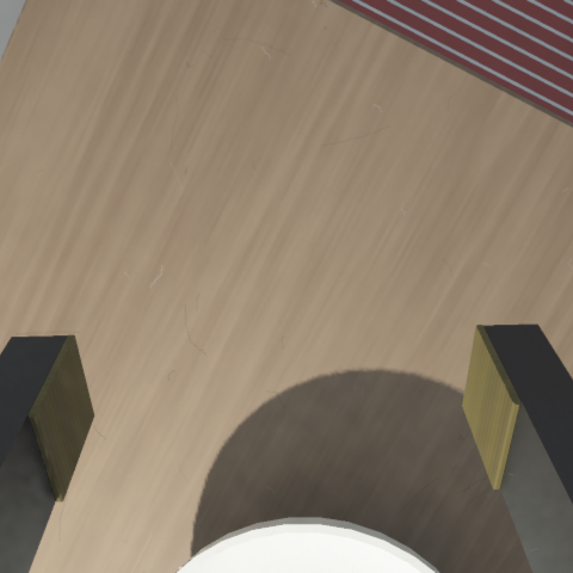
Operator: tool tip to the surface at 79,277, distance please
In inches, please.
Robot: about 4.9 inches
Operator: tool tip to the surface at 346,278, distance please
In inches, please.
Robot: about 3.7 inches
Operator: tool tip to the surface at 424,518, distance please
In inches, please.
Robot: about 5.1 inches
